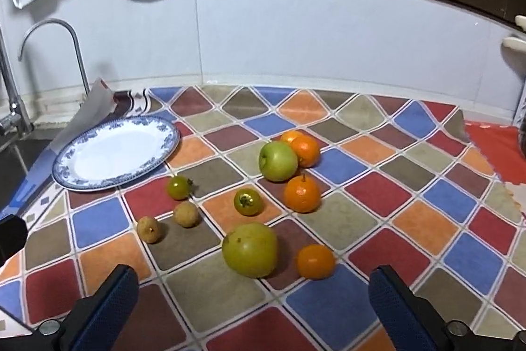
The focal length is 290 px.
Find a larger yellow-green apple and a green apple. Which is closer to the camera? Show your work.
Larger yellow-green apple: pixel (251, 250), depth ≈ 23.2 cm
Green apple: pixel (278, 160), depth ≈ 34.1 cm
Depths: 23.2 < 34.1
Answer: larger yellow-green apple
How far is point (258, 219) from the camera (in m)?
0.313
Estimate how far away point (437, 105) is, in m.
0.474
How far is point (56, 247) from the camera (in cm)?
27.4
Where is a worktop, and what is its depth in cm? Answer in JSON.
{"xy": [343, 328], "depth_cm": 20.8}
